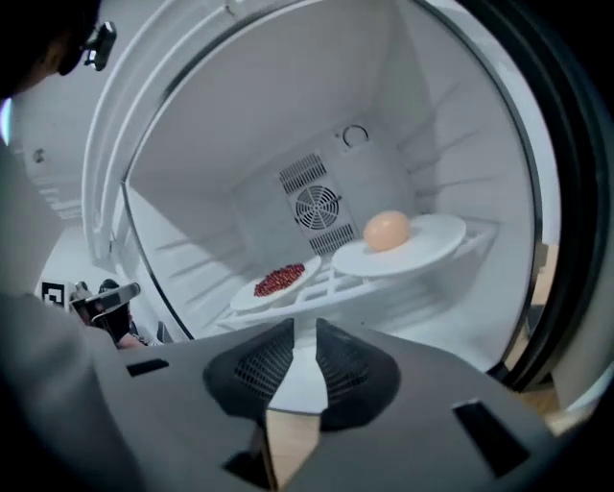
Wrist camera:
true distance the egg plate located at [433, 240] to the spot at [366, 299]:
8.3 in.
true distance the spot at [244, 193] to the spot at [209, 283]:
7.8 in.
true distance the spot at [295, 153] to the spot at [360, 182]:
5.3 in.
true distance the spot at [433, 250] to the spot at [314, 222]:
8.0 in.
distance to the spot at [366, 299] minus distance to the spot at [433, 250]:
7.3 in.
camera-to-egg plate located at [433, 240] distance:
4.8 in.
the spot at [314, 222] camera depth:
10.8 in.
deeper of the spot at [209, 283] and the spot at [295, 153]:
The spot at [295, 153].
